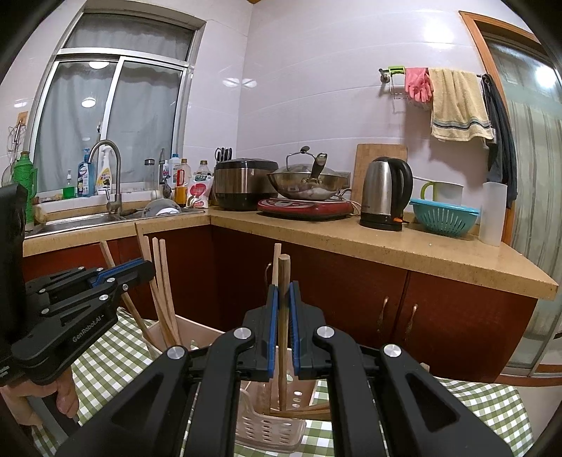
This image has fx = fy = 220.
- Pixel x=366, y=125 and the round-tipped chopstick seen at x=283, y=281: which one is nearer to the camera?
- the round-tipped chopstick seen at x=283, y=281
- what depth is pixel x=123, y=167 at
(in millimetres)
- around 1070 millimetres
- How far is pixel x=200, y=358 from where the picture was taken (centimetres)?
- around 7 centimetres
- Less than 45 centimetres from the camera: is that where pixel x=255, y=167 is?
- no
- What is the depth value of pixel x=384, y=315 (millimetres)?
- around 452 millimetres
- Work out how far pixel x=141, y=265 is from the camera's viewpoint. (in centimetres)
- around 15 centimetres
